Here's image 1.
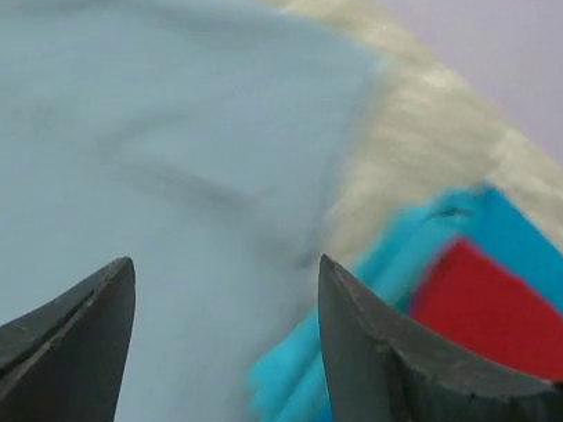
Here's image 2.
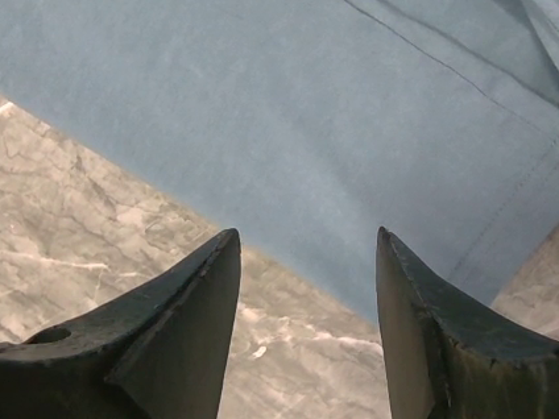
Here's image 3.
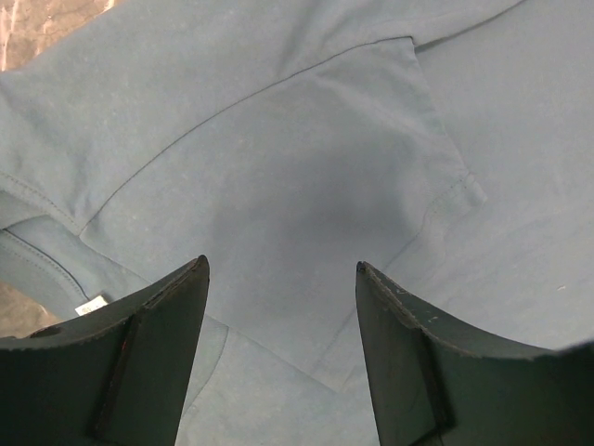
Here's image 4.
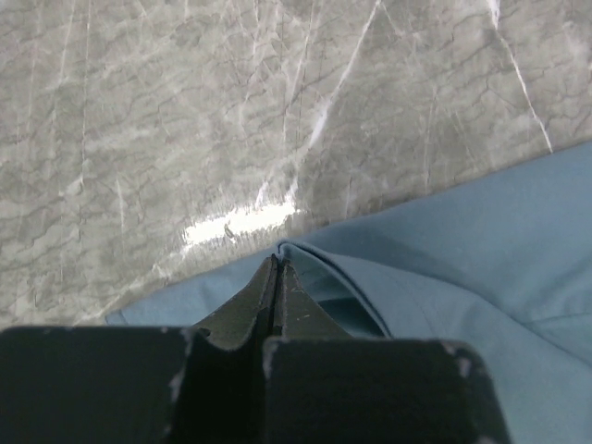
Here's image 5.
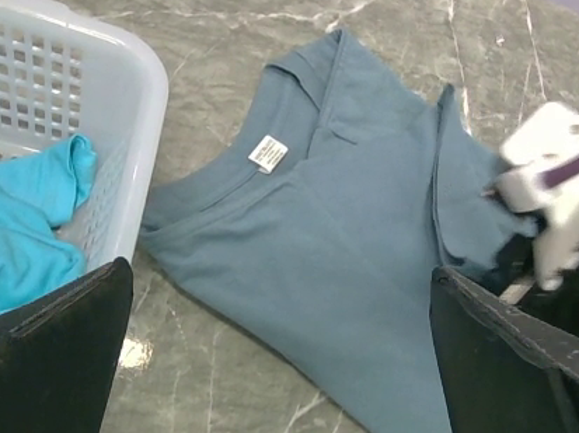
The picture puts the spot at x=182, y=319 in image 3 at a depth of 116 millimetres.
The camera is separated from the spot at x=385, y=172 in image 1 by 349 millimetres.
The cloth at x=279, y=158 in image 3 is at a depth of 232 millimetres.
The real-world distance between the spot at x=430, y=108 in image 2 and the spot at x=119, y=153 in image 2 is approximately 136 millimetres.
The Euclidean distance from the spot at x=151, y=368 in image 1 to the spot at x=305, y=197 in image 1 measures 134 millimetres.
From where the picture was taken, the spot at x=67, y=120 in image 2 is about 231 millimetres away.
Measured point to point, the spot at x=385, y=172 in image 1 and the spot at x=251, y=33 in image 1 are 120 millimetres apart.
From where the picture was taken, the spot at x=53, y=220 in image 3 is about 221 millimetres away.
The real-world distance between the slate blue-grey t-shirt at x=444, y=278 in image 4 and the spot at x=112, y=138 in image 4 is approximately 194 millimetres.
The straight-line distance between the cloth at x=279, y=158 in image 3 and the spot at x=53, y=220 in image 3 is 145 millimetres.
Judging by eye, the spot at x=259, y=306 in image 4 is 94 millimetres from the camera.
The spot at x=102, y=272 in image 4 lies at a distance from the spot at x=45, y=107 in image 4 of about 97 millimetres.
